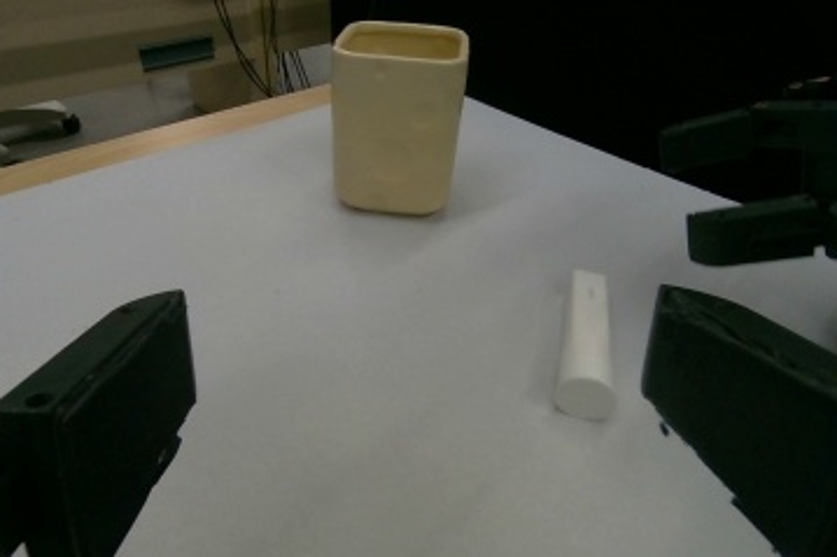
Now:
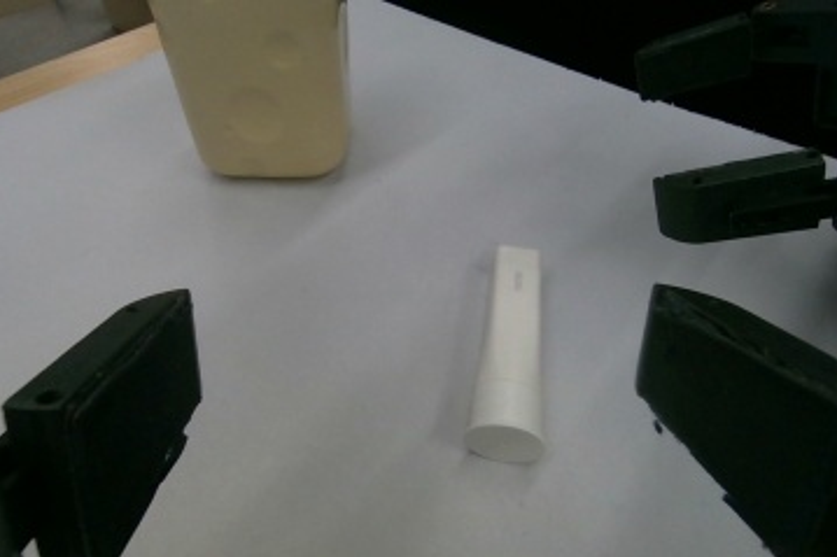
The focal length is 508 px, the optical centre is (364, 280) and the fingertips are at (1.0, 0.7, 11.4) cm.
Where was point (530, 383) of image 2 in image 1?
[605, 355]
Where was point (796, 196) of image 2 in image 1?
[796, 229]
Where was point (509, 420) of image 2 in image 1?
[590, 376]
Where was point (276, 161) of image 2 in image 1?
[397, 199]
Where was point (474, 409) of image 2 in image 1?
[560, 373]
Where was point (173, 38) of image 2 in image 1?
[343, 97]
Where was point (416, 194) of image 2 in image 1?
[503, 234]
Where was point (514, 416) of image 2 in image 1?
[593, 374]
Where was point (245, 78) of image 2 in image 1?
[390, 132]
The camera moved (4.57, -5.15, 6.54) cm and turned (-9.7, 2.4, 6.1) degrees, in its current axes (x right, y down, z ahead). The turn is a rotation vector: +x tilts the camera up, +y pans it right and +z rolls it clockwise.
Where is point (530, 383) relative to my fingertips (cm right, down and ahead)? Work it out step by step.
Same point in image 1: (605, 355)
Lens distortion: small
With the camera's turn undone = (605, 355) rotated by (9.7, -2.4, -6.1) degrees = (580, 244)
Parallax in y = 244 - 383 = -139 px
Pixels from centre = 244 - 280 = -36 px
Depth = (focal length · move down - pixels from centre · move ahead) / parallax = (508 · (-5.15) - (-36) · 6.54) / (-139) = (-2616.2 - (-235.44)) / (-139) = -2380.76 / (-139) = 17.1 cm
Right of the camera = (x - centre x) · depth / focal length = (530 - 364) · 17.1 / 508 = 5.6 cm
Down from the camera = (y - centre y) · depth / focal length = (383 - 280) · 17.1 / 508 = 3.5 cm
Offset = (right, down, depth) - fingertips = (5.6, 3.5, 17.1) - (1.0, 0.7, 11.4) = (4.6, 2.8, 5.7) cm
Between the fingers? no
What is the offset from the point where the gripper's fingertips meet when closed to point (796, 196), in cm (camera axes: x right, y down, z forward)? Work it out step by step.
Same point in image 1: (796, 229)
Lens distortion: small
With the camera's turn undone = (796, 229) rotated by (9.7, -2.4, -6.1) degrees = (764, 98)
Parallax in y = 98 - 196 = -98 px
Pixels from centre = 98 - 280 = -182 px
Depth = (focal length · move down - pixels from centre · move ahead) / parallax = (508 · (-5.15) - (-182) · 6.54) / (-98) = (-2616.2 - (-1190.28)) / (-98) = -1425.92 / (-98) = 14.6 cm
Right of the camera ≈ 12.6 cm
Down from the camera ≈ -2.4 cm
Offset = (right, down, depth) - fingertips = (12.6, -2.4, 14.6) - (1.0, 0.7, 11.4) = (11.6, -3.1, 3.2) cm
Between the fingers? no
